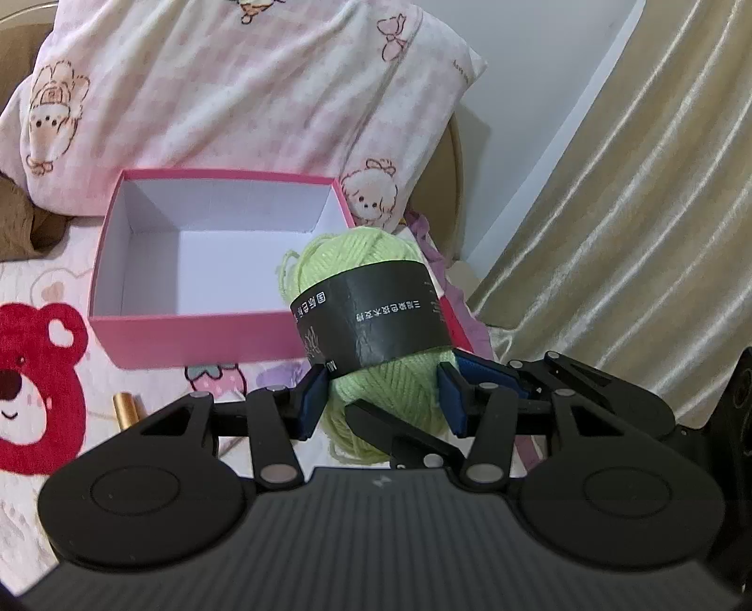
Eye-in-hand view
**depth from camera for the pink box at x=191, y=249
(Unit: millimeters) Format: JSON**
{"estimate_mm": 408}

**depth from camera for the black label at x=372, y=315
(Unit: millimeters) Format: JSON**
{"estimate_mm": 141}

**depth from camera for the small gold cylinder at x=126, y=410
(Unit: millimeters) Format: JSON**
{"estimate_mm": 256}

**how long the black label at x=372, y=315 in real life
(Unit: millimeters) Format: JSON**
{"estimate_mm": 64}

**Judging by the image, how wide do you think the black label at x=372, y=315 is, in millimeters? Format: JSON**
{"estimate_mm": 40}

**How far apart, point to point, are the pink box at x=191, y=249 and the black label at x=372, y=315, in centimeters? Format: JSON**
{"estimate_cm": 36.4}

